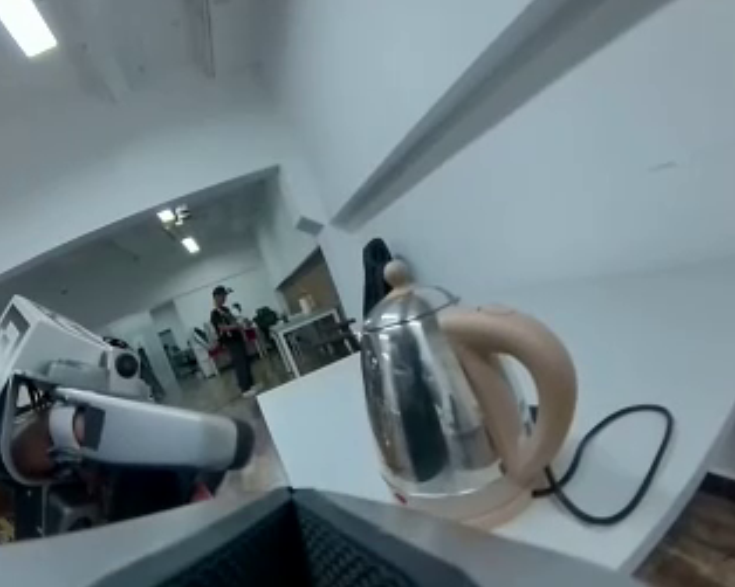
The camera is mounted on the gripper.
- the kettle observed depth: 0.25 m.
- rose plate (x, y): Not in view.
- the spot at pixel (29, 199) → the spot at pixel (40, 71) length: 0.95 m.
